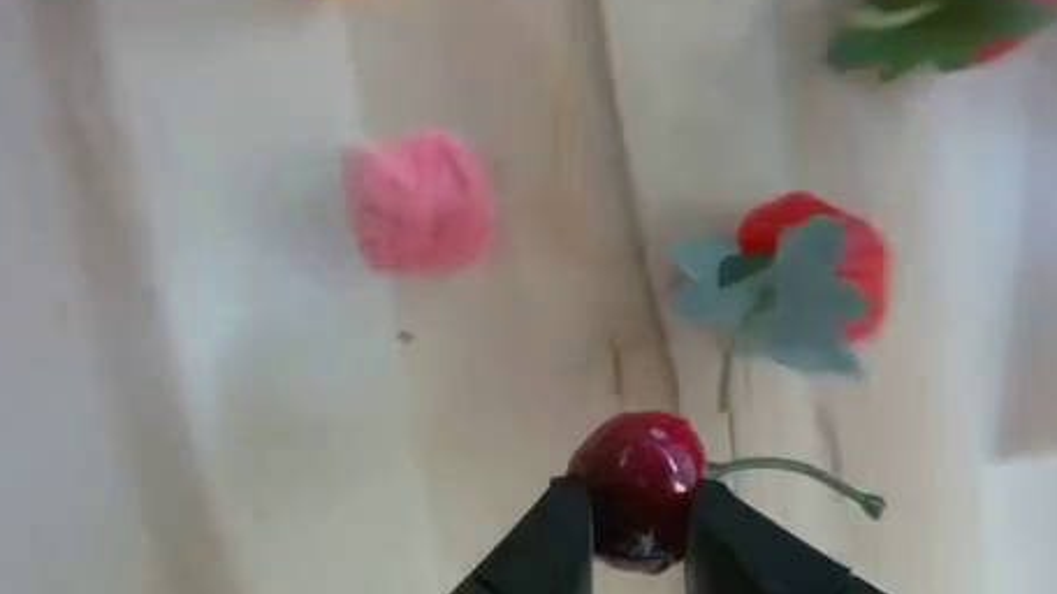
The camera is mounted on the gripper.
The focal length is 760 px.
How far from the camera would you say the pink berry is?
14.7 cm.

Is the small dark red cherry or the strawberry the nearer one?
The small dark red cherry.

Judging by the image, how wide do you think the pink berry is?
2.8 cm.

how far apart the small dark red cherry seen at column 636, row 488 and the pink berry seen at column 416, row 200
7.7 cm.

